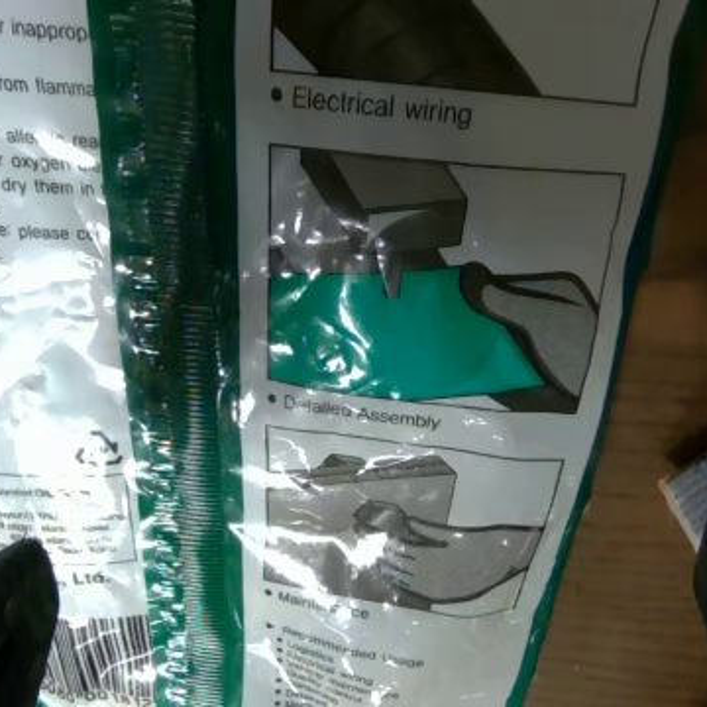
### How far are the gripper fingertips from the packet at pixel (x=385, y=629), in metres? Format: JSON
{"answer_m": 0.040}

